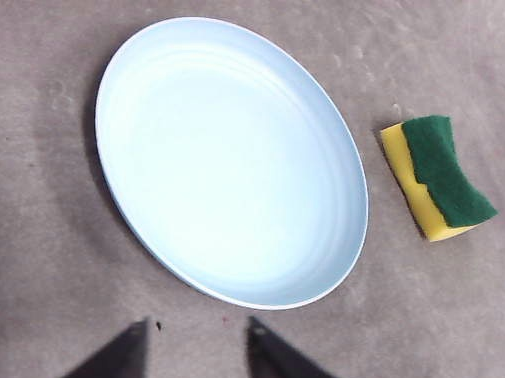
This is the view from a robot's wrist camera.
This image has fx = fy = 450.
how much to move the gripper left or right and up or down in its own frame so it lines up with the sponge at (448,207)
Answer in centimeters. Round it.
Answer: Move the gripper 21 cm right and 4 cm down.
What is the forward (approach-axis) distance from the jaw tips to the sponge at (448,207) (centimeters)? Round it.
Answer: 26 cm more.
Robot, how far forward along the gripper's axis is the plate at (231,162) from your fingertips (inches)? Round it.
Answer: Roughly 8 in.
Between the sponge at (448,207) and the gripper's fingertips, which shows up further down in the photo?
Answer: In the photo, the gripper's fingertips appear further down.
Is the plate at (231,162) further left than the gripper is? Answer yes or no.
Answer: no
